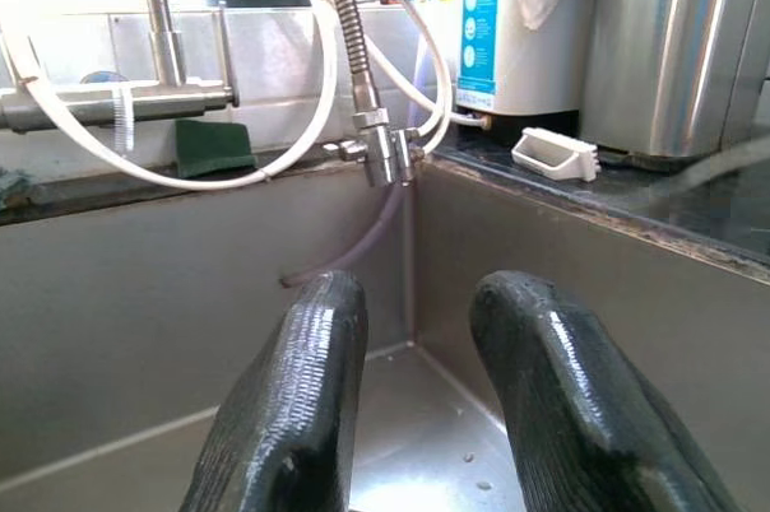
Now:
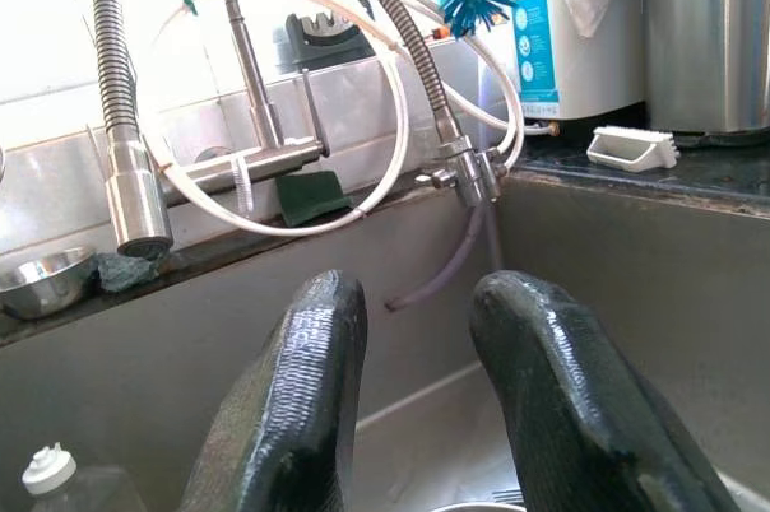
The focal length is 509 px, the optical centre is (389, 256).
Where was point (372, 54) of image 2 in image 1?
[308, 4]
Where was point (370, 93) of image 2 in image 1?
[299, 47]
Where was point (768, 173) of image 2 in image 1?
[679, 203]
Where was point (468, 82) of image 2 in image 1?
[407, 57]
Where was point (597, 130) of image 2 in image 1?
[526, 130]
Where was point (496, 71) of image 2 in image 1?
[431, 47]
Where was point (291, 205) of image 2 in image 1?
[188, 154]
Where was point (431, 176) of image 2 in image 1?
[339, 146]
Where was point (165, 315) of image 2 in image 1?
[10, 254]
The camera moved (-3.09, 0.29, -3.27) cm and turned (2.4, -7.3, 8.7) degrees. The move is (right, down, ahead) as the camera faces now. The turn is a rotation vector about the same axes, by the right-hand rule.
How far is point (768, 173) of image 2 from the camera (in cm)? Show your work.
In image 1: (679, 203)
Lens distortion: small
With the camera's turn undone = (679, 203) rotated by (-2.4, 7.3, -8.7) degrees = (759, 169)
Shift in x = 759 − 768 = -9 px, too small to triangulate
Depth by eye ≈ 32.3 cm
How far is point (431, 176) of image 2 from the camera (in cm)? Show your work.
In image 1: (339, 146)
Lens distortion: small
With the camera's turn undone = (339, 146) rotated by (-2.4, 7.3, -8.7) degrees = (390, 172)
Shift in x = 390 − 431 = -41 px
Pixels from centre = 390 − 389 = 1 px
Depth = (focal length × move right − pixels from centre × move ahead) / shift = (509 × (-3.09) − 1 × (-3.27)) / (-41) = (-1572.81 − (-3.27)) / (-41) = -1569.54 / (-41) = 38.3 cm
